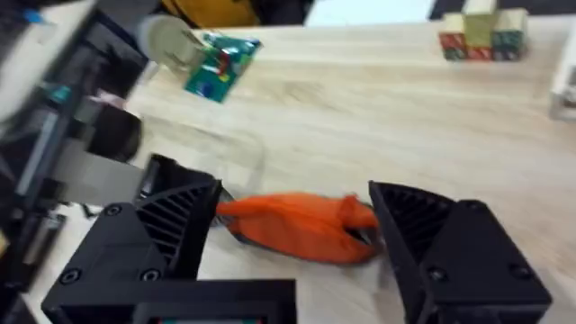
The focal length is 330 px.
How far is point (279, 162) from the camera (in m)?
0.552
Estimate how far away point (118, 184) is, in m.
0.397
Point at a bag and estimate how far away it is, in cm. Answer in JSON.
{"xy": [310, 226], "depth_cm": 38.9}
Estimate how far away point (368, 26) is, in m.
0.583
